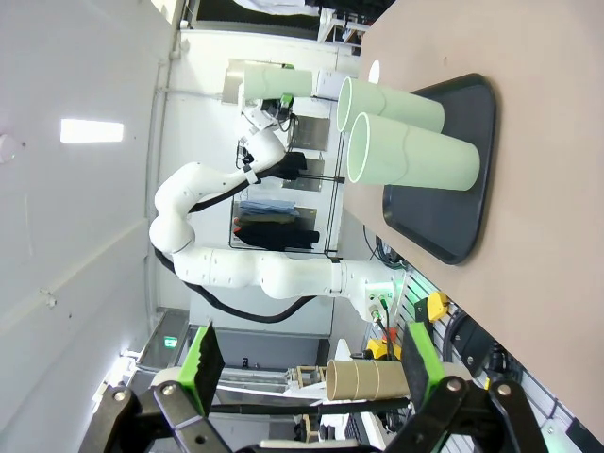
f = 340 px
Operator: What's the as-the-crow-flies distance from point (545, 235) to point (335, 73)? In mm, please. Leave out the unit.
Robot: 4132
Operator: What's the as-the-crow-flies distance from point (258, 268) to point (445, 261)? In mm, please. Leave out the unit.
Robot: 567
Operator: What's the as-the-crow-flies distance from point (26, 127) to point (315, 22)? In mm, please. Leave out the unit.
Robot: 3707
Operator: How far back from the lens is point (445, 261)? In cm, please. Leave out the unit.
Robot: 44.3
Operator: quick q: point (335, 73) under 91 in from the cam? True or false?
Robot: False.
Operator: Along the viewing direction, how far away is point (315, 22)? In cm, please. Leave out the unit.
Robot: 393.4
